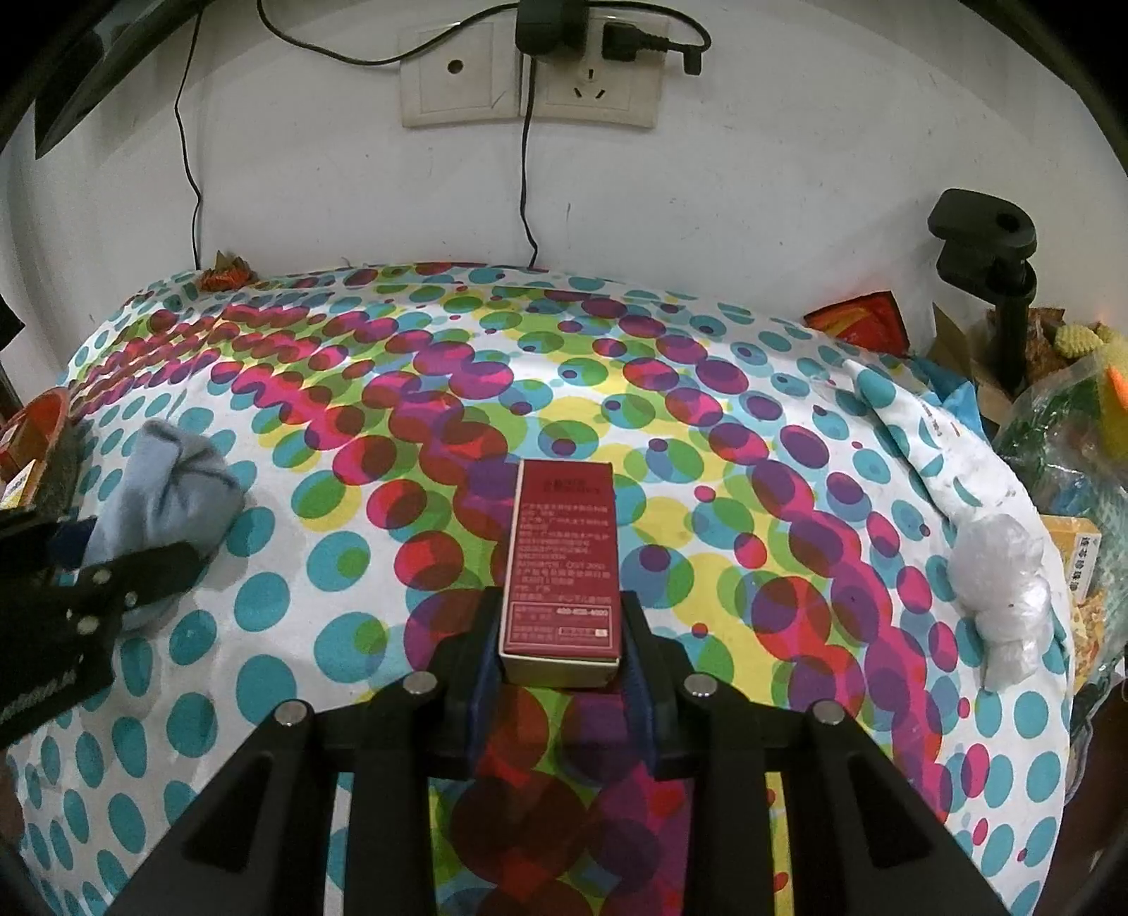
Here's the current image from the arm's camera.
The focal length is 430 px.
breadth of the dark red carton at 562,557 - 0.028 m
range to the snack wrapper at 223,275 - 0.294 m
